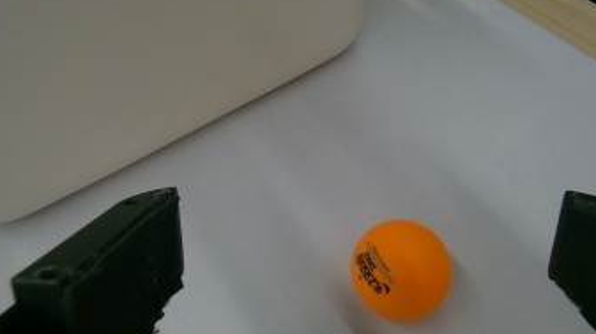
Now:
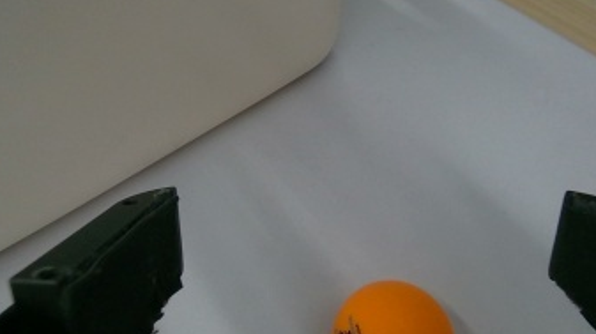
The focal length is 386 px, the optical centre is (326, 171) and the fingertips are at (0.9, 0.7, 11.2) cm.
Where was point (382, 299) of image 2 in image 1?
[394, 230]
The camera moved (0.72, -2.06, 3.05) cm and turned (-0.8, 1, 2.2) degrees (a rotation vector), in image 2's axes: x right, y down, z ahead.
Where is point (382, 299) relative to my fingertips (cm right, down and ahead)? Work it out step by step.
Same point in image 1: (394, 230)
Lens distortion: small
Without the rotation = (394, 230) rotated by (0.8, -1, -2.2) degrees = (389, 222)
Disparity in y = 222 - 299 = -77 px
Pixels from centre = 222 - 171 = 51 px
Depth = (focal length * move down - pixels from centre * move ahead) / disparity = (386 * (-2.06) - 51 * 3.05) / (-77) = (-795.16 - 155.55) / (-77) = -950.71 / (-77) = 12.3 cm
Right of the camera = (x - centre x) * depth / focal length = (382 - 326) * 12.3 / 386 = 1.8 cm
Down from the camera = (y - centre y) * depth / focal length = (299 - 171) * 12.3 / 386 = 4.1 cm
From the fingertips = (right, down, depth) - fingertips = (1.8, 4.1, 12.3) - (0.9, 0.7, 11.2) = (0.9, 3.4, 1.1) cm
If I closed now, would that point be between the fingertips? no
